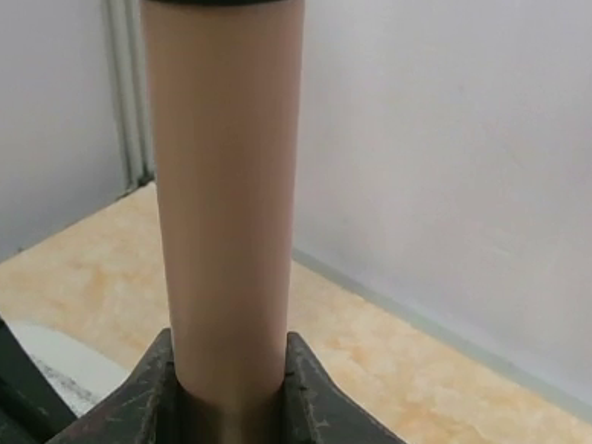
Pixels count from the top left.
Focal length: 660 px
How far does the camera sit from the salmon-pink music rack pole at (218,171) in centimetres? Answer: 8.5
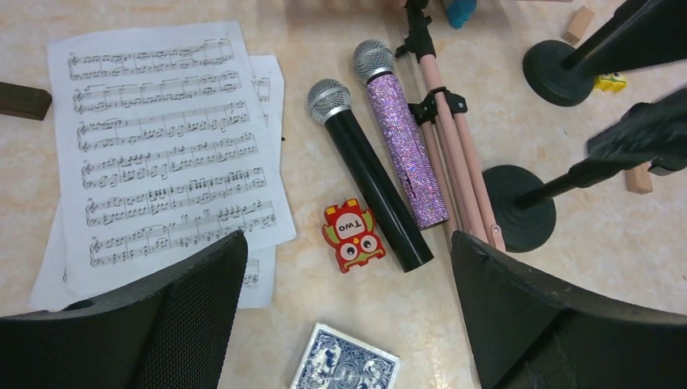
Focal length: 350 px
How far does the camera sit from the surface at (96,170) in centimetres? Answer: 35.4
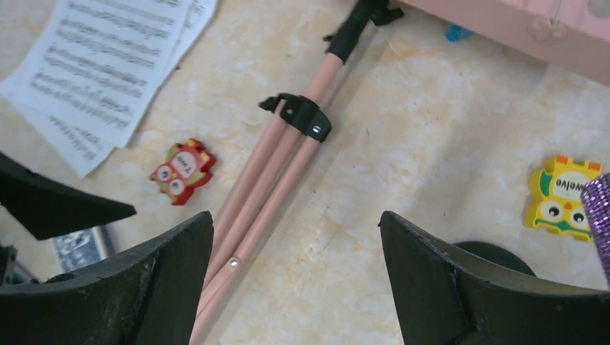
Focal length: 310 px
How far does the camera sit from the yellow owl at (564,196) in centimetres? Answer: 27.1
